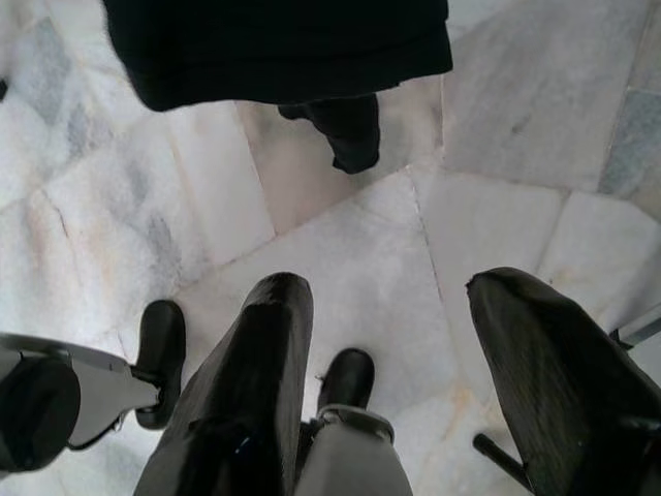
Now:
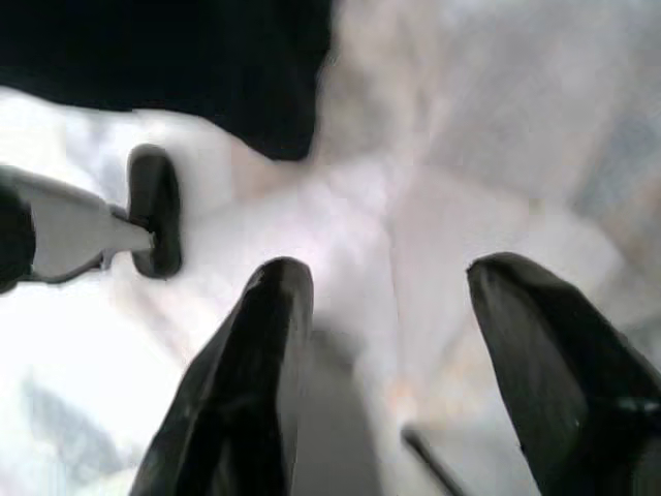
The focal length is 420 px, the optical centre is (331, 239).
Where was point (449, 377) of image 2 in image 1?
hidden
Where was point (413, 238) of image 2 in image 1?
[450, 244]
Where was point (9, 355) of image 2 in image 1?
hidden
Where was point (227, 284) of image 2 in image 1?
hidden
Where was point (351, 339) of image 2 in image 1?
[406, 352]
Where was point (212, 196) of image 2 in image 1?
[253, 235]
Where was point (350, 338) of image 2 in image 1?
[405, 351]
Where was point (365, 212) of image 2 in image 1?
[399, 227]
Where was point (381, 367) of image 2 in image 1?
[440, 376]
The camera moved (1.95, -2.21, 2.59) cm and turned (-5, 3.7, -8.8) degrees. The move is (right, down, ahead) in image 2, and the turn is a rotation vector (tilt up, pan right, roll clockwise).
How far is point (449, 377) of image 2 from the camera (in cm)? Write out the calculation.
In image 1: hidden, so can't triangulate
Depth ≈ 62.7 cm
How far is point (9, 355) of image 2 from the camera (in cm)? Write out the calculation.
In image 1: hidden, so can't triangulate
Depth ≈ 64.6 cm
